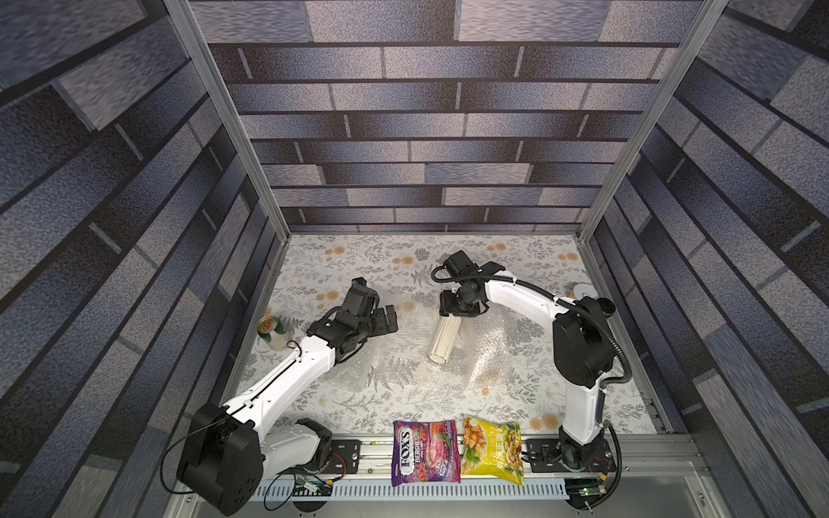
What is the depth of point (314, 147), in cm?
99.6
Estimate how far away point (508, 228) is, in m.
1.267
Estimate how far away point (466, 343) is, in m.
0.941
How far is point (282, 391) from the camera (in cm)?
47.0
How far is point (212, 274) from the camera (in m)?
0.843
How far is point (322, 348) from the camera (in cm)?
55.2
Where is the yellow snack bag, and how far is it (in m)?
(488, 447), 0.732 m
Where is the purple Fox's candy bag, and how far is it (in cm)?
(423, 452), 73.7 cm
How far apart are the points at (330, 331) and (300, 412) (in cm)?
38.4
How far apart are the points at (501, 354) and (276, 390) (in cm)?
59.9
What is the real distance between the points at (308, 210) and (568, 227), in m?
1.027
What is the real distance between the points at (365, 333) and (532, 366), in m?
0.512
